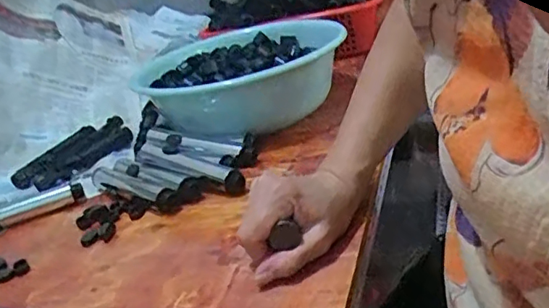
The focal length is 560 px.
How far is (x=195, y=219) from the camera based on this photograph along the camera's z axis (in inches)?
21.96

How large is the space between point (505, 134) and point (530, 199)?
0.126 ft

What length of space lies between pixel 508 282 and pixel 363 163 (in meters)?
0.174

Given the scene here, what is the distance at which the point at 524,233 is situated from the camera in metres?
0.276

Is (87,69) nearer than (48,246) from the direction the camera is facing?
No

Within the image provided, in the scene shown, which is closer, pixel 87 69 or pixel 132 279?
pixel 132 279

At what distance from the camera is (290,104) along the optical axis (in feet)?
2.293

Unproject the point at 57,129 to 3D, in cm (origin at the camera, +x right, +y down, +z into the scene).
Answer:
(-30.8, -3.5, 79.3)

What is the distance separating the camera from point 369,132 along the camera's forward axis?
0.499m

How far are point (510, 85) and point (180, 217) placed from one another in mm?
369

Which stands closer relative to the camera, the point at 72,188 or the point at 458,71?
the point at 458,71

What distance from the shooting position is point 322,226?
44.3cm

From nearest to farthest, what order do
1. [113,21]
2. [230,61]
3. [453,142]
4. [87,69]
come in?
[453,142] → [230,61] → [87,69] → [113,21]

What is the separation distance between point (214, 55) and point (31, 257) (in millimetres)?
386

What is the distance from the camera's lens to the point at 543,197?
26.1 centimetres

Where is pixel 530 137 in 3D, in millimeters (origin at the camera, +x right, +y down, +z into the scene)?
(126, -8, 274)

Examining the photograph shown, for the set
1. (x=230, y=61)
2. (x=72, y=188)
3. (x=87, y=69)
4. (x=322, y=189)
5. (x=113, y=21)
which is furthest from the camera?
(x=113, y=21)

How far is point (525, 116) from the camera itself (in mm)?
278

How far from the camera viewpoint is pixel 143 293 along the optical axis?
0.469 meters

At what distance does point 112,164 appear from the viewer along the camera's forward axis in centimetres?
69.8

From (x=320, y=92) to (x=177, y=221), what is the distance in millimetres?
282

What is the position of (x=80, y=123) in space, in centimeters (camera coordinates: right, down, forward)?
(-28.1, -4.5, 80.9)

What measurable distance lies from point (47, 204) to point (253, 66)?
325 millimetres
